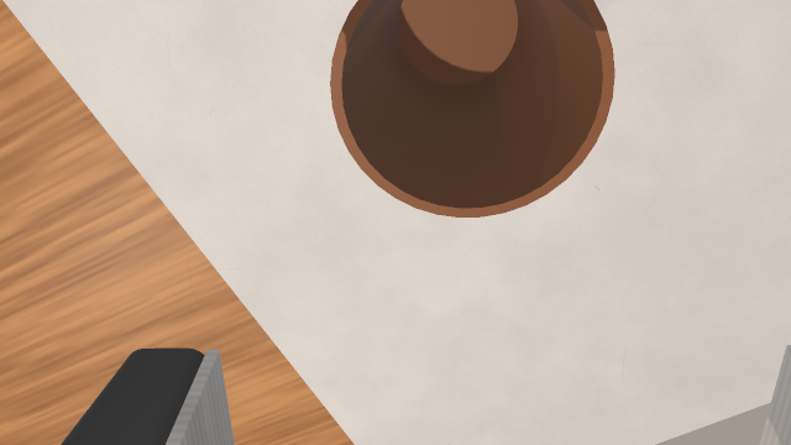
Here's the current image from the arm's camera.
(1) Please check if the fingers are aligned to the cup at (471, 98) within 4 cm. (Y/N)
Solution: Y.
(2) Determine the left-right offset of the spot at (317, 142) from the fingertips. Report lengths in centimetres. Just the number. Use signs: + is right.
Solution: -4.8
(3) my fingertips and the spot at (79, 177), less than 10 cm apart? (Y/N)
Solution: N.
